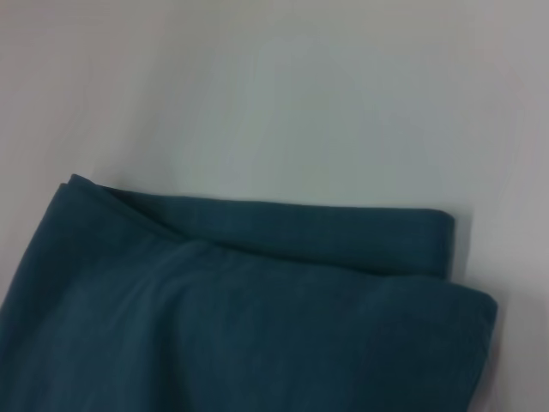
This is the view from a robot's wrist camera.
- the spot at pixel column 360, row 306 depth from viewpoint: 0.224 meters
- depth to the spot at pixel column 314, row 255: 0.265 meters
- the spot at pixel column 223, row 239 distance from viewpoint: 0.295 meters
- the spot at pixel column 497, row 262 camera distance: 0.225 meters
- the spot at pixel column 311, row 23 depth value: 0.333 meters
